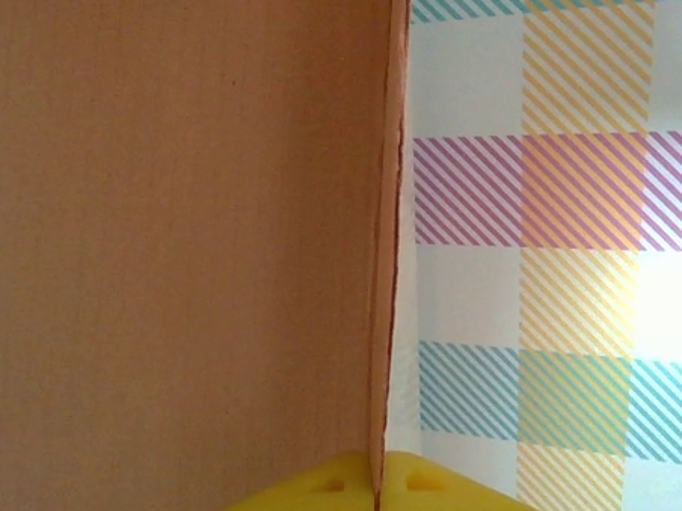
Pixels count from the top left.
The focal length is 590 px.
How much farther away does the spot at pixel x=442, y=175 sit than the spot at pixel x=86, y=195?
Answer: 32.1 centimeters
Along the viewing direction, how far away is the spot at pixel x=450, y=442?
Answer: 53.3 centimeters
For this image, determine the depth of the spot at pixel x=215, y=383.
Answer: 15.0 centimeters
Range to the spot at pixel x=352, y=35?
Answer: 15.5 centimeters
